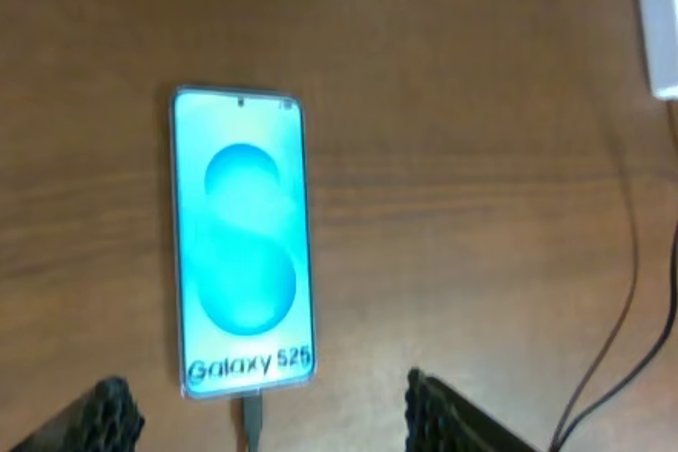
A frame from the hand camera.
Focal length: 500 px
Operator: Verify: TCP axis passes within 0.8 cm of the phone at (238, 141). Answer yes or no.
Robot: No.
Operator: Tell me the distance from the viewpoint to the phone at (238, 141).
Robot: 24.5 cm.
